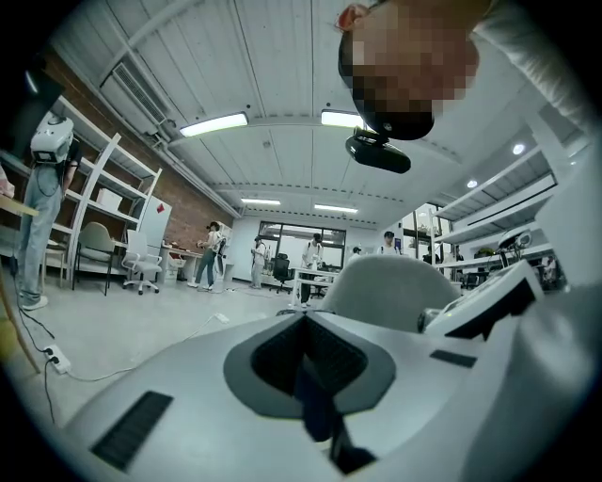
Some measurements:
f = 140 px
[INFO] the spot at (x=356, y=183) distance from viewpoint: 306.0 cm
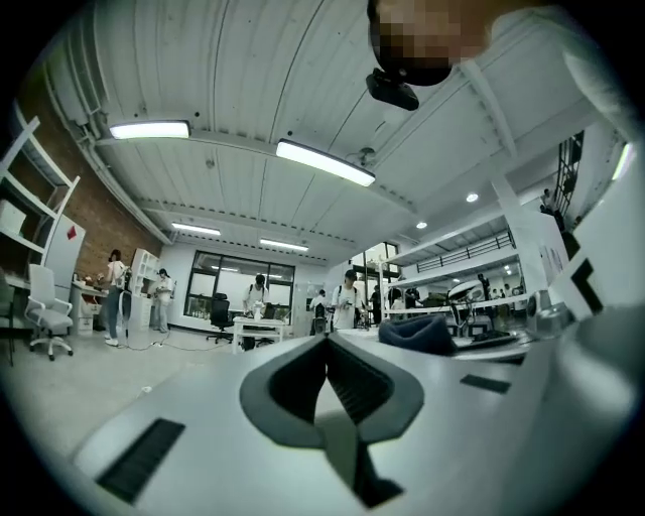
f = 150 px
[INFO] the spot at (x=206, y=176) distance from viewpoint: 195.0 cm
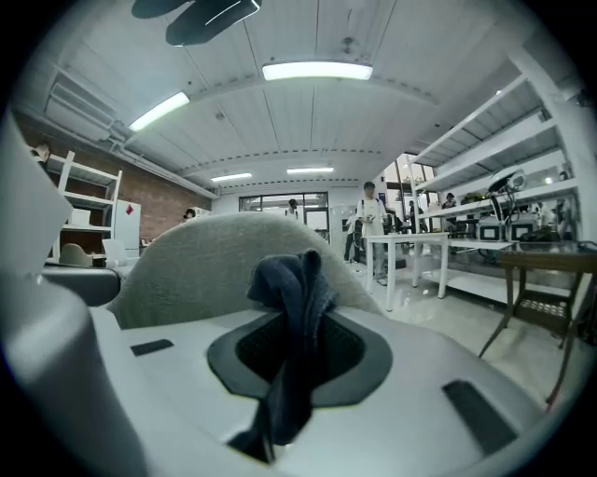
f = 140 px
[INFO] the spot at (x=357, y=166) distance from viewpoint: 378.1 cm
